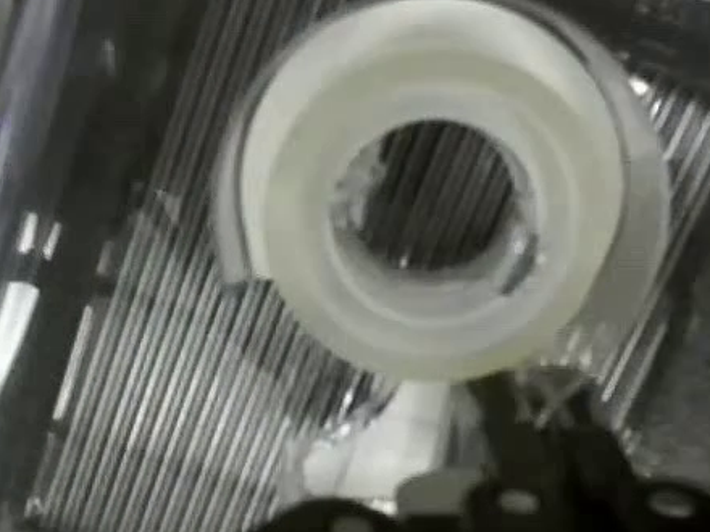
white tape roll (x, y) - (321, 176)
